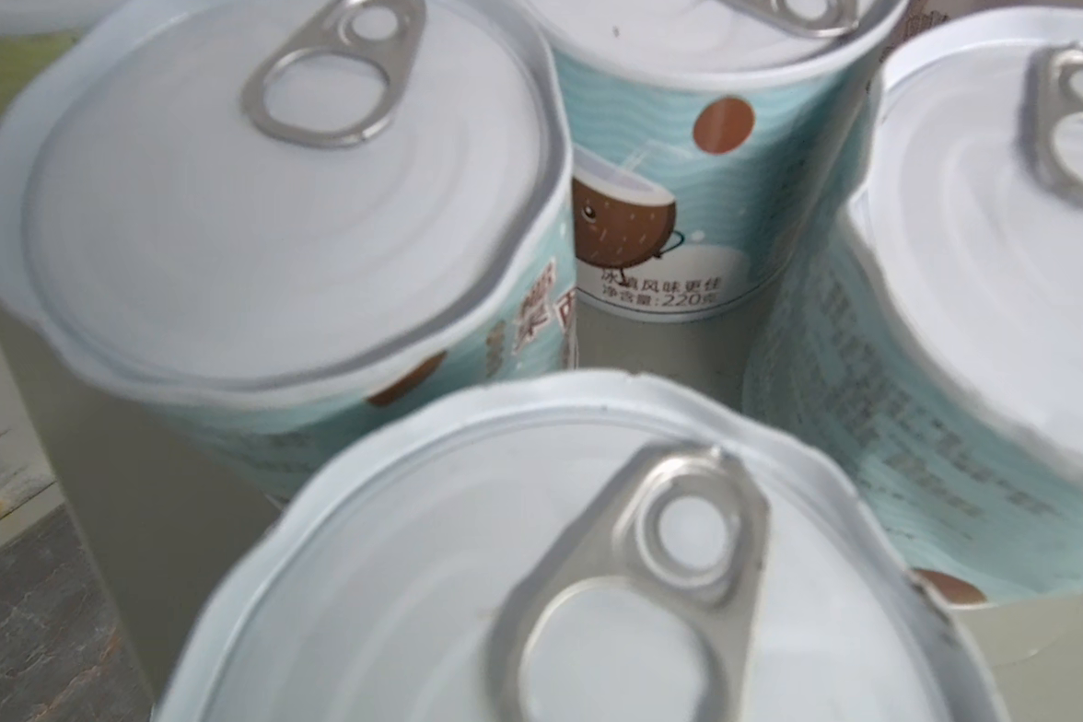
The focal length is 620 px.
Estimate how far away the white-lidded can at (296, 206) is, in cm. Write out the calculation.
Physical size ≈ 6.9 cm
Opposite edges: (36, 328), (555, 86)
Size in pixels = √((555 − 36)² + (328 − 86)²) = 573 px
Distance from the camera = focal length × physical size / size in pixels = 620 × 6.9 / 573 = 7.5 cm
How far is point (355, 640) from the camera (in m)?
0.056
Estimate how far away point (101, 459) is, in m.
0.127
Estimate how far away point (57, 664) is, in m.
0.428
